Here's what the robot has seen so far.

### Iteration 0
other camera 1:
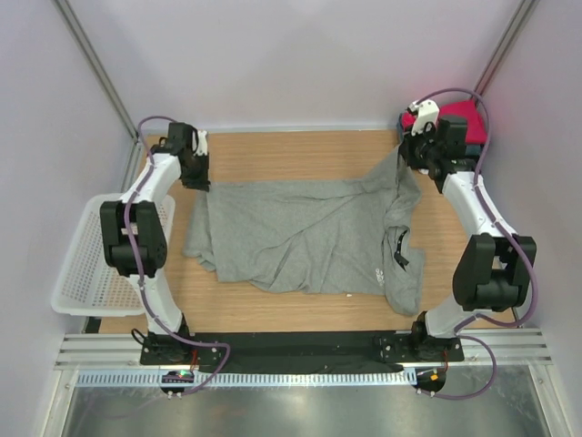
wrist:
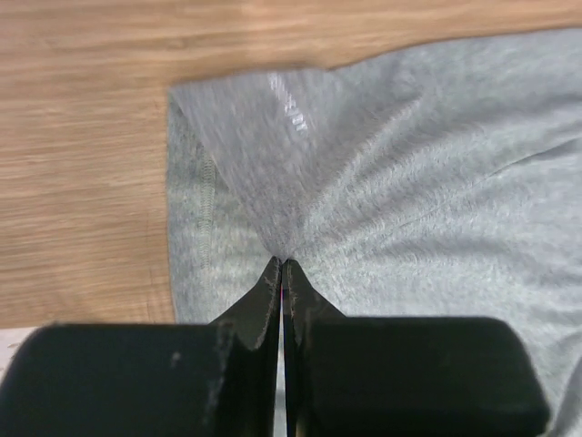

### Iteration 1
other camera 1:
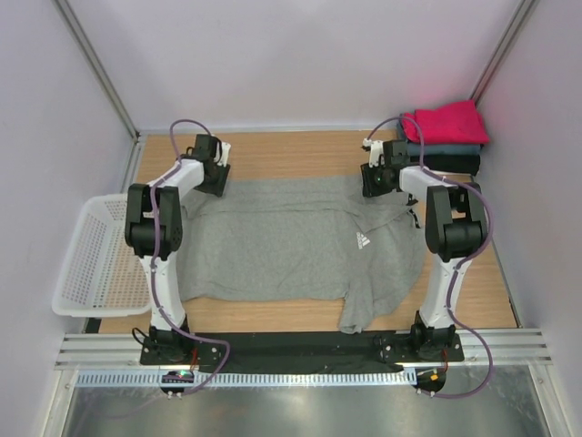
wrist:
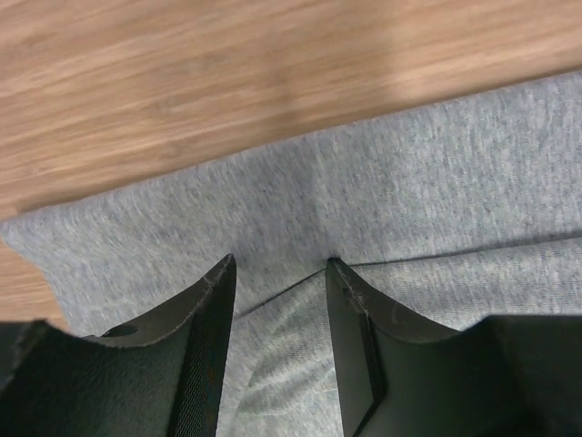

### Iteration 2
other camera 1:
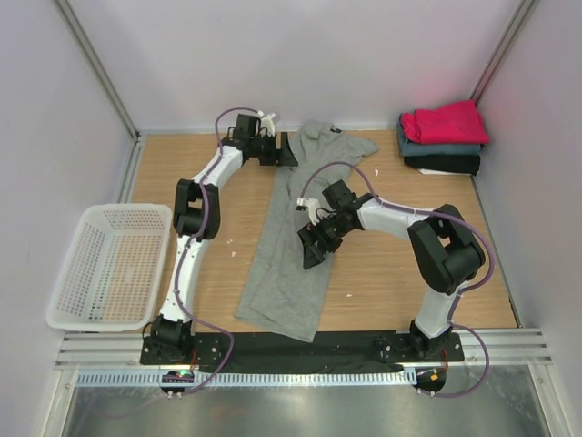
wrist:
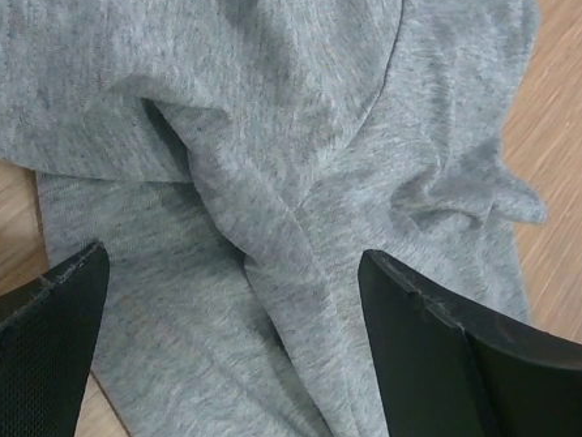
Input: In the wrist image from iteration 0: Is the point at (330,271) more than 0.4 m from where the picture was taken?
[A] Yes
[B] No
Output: B
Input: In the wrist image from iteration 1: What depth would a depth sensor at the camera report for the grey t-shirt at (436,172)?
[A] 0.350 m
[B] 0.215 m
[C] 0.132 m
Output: C
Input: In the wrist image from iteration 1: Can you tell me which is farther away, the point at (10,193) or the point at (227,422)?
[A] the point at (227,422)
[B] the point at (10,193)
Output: A
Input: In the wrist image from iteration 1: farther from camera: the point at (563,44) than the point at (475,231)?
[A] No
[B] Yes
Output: A
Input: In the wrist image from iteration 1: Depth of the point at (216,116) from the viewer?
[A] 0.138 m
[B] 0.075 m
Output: A
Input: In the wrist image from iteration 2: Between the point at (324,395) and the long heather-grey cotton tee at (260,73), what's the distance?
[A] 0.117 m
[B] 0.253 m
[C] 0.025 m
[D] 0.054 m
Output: A
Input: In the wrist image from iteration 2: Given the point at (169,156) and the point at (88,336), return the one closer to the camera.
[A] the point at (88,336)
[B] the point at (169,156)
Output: A
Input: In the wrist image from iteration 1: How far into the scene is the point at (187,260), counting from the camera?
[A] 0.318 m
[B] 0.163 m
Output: B
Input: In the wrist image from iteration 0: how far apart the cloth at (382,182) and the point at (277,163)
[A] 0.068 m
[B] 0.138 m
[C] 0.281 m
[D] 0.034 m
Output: A
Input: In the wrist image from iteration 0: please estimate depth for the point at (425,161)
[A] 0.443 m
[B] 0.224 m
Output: B
